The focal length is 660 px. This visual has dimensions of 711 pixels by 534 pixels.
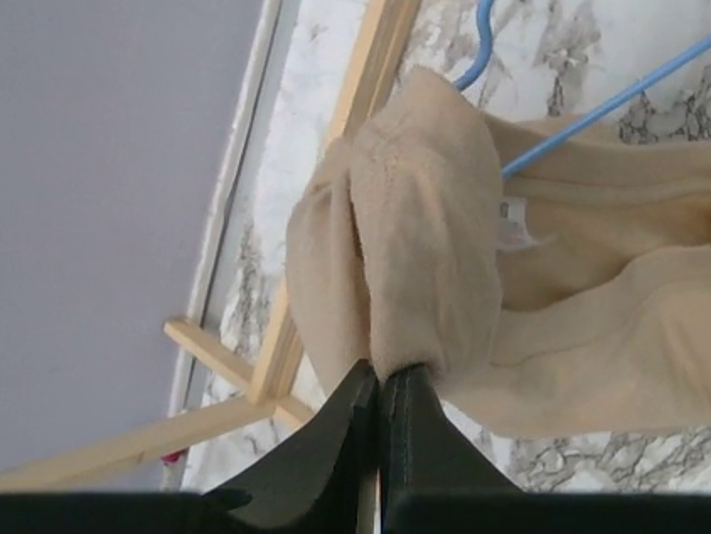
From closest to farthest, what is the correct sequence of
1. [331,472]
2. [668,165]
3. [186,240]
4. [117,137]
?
1. [331,472]
2. [668,165]
3. [117,137]
4. [186,240]

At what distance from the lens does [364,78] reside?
47.5 cm

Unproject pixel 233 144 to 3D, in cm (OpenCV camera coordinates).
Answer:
(-10.7, -10.9, 60.6)

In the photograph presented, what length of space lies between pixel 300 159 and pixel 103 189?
154 mm

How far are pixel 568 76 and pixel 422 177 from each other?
0.32 metres

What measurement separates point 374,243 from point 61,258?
44.4cm

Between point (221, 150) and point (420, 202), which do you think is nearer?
point (420, 202)

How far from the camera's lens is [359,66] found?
0.47m

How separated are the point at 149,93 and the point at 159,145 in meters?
0.04

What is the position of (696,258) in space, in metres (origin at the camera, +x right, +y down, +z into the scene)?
(0.173, -0.005, 0.319)

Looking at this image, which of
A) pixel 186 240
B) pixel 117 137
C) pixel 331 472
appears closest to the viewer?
pixel 331 472

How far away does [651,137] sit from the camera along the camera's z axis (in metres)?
0.40

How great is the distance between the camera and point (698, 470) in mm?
395

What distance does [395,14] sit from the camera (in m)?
0.47

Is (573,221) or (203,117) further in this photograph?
(203,117)

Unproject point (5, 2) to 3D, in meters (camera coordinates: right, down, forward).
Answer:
(-0.211, -0.160, 0.425)

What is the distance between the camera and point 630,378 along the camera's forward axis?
0.32 m

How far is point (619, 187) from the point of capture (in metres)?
0.33

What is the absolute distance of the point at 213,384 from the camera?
0.65 meters

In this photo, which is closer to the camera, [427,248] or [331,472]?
[331,472]

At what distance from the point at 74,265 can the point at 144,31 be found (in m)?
0.19

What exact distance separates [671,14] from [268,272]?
36.9 cm

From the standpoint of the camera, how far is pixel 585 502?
0.03 meters
